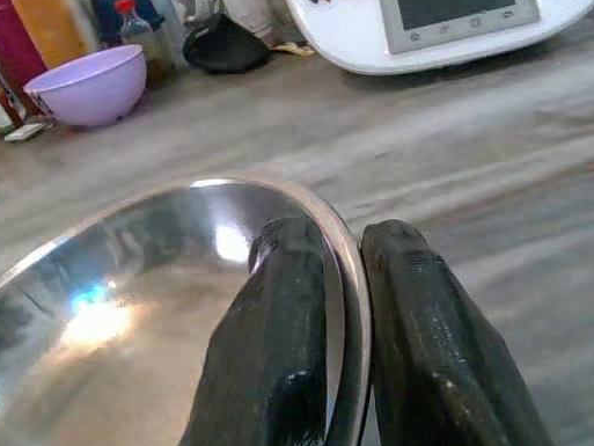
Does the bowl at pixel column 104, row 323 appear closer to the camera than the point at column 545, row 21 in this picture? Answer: yes
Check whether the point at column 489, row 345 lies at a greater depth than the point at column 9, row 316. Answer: no
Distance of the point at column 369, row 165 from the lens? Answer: 30.0 centimetres
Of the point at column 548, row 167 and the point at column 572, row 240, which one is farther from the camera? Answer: the point at column 548, row 167
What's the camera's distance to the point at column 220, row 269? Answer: 17.6 centimetres
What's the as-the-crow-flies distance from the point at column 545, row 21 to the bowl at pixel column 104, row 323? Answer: 35.6 centimetres
